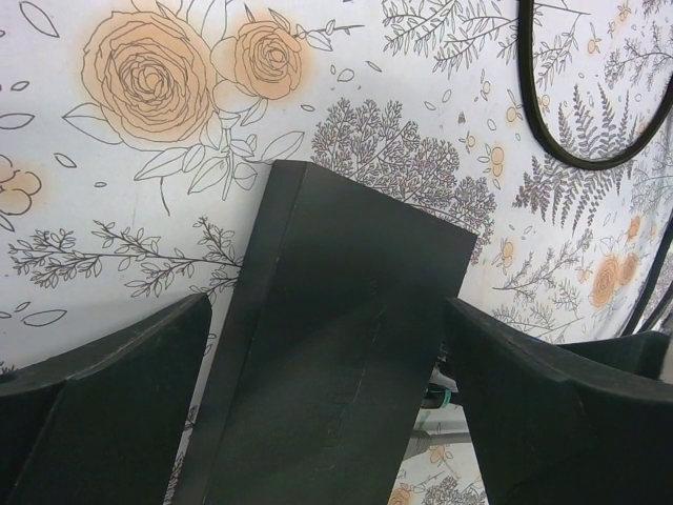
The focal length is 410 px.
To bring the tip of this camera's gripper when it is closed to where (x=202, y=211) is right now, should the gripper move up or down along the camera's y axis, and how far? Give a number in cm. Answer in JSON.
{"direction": "up", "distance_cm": 3.4}

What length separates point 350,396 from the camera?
0.558ft

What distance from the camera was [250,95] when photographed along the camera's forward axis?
0.146 m

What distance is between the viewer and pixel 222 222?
0.150 m

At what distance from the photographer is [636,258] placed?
36.8cm

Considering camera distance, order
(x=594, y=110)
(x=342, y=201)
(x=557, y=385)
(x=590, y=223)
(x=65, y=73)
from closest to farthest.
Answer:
(x=557, y=385), (x=65, y=73), (x=342, y=201), (x=594, y=110), (x=590, y=223)

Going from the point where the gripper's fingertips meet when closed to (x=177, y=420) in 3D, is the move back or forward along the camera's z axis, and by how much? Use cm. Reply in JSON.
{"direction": "back", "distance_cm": 2.9}

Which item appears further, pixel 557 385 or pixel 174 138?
pixel 174 138

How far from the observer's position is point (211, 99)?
0.139 metres

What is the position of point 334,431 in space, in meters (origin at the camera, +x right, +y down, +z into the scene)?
(0.003, 0.072, 0.170)

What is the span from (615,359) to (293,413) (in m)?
0.116

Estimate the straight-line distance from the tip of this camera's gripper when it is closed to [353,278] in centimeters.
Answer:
1.6

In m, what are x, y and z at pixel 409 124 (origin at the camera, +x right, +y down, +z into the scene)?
(0.037, -0.060, 0.189)

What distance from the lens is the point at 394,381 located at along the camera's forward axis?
0.600 ft

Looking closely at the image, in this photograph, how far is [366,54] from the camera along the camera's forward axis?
0.551ft

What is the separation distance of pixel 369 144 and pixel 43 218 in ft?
0.404

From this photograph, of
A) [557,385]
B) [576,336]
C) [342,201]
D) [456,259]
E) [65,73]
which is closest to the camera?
[557,385]

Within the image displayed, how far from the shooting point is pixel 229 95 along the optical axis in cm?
14.2

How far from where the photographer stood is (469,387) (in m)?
0.122

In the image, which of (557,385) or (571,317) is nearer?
(557,385)

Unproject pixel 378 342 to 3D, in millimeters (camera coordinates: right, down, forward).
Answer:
(21, 35, 170)

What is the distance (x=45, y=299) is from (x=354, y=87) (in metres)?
0.135

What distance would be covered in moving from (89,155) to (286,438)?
11.9 centimetres

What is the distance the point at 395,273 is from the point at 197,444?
10.1 cm

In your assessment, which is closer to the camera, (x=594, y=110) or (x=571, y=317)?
(x=594, y=110)

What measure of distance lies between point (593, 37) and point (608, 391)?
0.276 meters

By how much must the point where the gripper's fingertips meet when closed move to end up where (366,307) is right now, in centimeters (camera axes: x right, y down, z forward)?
(1.6, 0.2, 1.3)
